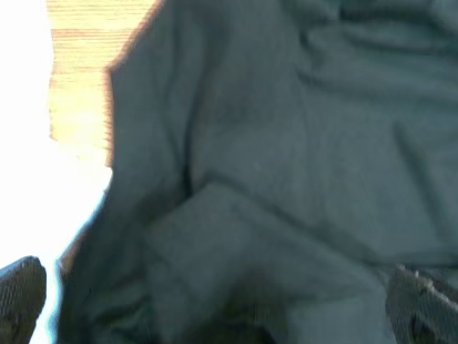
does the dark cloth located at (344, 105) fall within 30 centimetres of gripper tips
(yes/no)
yes
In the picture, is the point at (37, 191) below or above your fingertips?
above
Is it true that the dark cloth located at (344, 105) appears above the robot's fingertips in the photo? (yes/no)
yes
